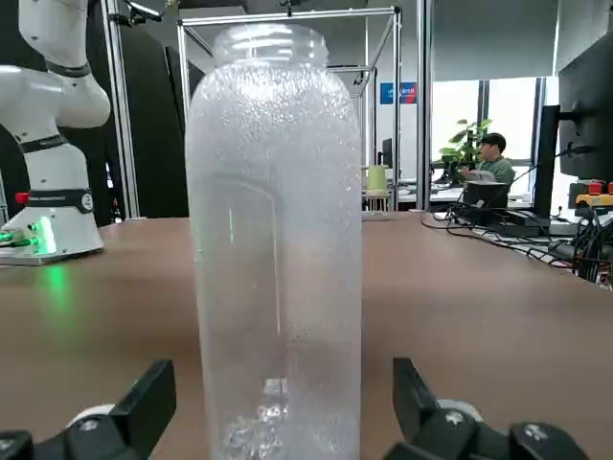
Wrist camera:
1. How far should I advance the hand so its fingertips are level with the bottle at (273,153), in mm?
10
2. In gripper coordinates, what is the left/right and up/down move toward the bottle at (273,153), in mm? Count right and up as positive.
(-6, 87)
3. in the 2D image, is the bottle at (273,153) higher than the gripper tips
yes
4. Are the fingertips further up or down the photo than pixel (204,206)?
down
